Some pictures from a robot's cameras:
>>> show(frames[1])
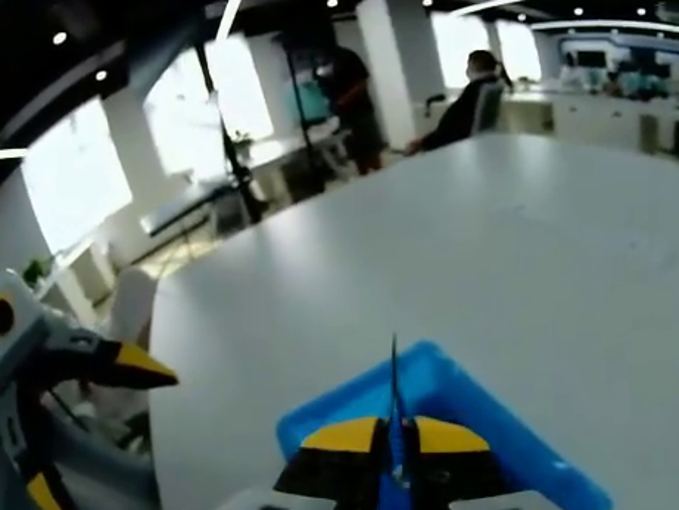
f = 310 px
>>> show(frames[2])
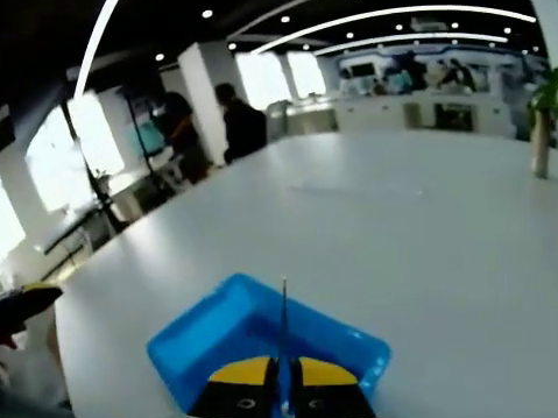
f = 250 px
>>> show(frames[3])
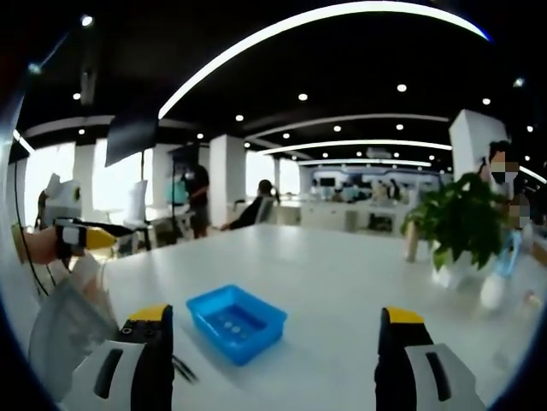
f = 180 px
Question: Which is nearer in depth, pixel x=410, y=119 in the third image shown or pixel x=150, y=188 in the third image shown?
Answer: pixel x=410, y=119 in the third image shown

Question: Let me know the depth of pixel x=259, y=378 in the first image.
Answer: 30 centimeters, roughly.

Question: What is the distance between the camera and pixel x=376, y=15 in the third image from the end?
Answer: 326 centimeters, roughly.

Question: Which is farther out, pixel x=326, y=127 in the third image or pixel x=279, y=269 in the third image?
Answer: Pixel x=326, y=127 in the third image is the farther one.

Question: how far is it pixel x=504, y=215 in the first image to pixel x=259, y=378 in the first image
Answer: Looks like 42 centimeters.

